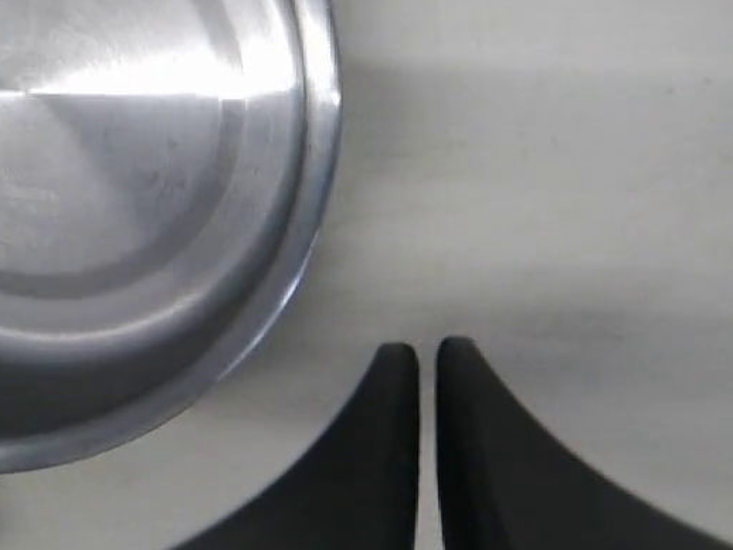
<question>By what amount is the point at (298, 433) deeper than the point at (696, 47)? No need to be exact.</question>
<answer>0.03 m.</answer>
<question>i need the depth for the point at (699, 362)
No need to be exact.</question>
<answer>0.20 m.</answer>
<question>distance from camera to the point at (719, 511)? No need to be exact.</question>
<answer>0.21 m.</answer>
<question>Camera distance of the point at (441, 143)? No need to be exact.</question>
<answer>0.19 m.</answer>
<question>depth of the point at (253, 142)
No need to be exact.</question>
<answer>0.19 m.</answer>
